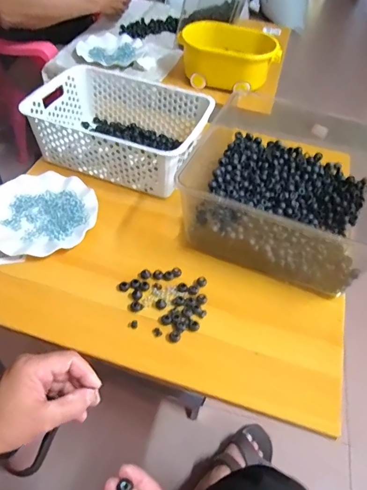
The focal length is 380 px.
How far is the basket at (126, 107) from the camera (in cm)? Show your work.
Edge pixels: (25, 98), (191, 150)
Physical span: about 33.5 cm
Apparent span = sqrt((191 - 25)^2 + (150 - 98)^2) = 174 px
Depth = focal length * physical span / apparent span = 380 * 33.5 / 174 = 73.2 cm
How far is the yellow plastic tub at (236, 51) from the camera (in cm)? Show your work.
Edge pixels: (177, 39), (280, 60)
Physical span: about 26.2 cm
Apparent span = sqrt((280 - 177)^2 + (60 - 39)^2) = 105 px
Depth = focal length * physical span / apparent span = 380 * 26.2 / 105 = 94.8 cm
